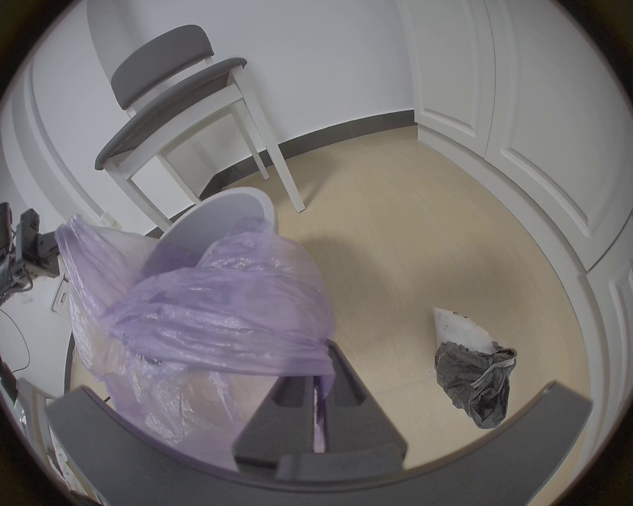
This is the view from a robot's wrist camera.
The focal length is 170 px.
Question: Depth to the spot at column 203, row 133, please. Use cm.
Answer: It's roughly 65.5cm from the lens.

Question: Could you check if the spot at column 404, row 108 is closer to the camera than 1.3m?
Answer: yes

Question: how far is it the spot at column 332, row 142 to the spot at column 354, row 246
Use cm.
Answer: About 71.1cm.

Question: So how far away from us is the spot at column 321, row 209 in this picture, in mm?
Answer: Looks like 506mm.

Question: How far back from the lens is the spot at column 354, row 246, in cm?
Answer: 39.1cm.

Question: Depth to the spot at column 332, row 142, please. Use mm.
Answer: About 806mm from the camera.

